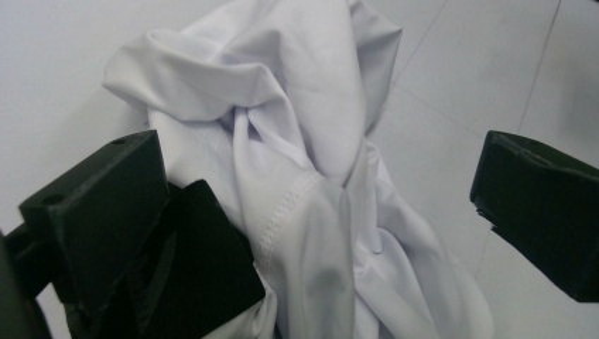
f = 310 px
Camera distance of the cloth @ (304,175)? 3.8 in
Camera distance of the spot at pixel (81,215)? 2.2 in
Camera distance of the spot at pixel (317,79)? 4.6 in
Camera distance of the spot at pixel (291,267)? 2.8 in
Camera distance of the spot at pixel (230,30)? 5.4 in
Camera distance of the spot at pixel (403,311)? 4.3 in
